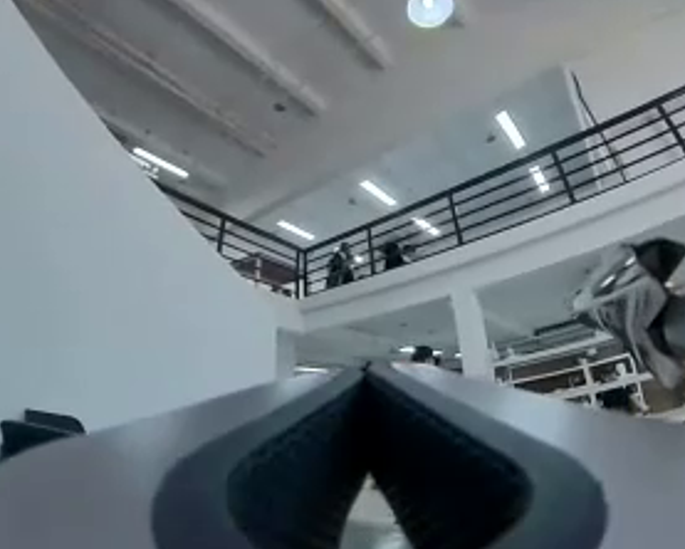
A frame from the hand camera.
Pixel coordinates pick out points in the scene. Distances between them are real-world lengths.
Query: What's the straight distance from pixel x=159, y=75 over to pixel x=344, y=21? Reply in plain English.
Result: It's about 3.03 m.
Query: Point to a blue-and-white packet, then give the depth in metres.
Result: The camera can't see the blue-and-white packet from here.
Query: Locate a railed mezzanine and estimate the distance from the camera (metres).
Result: x=614, y=154, 3.46 m
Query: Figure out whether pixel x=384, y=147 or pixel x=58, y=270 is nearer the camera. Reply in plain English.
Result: Pretty sure it's pixel x=58, y=270.
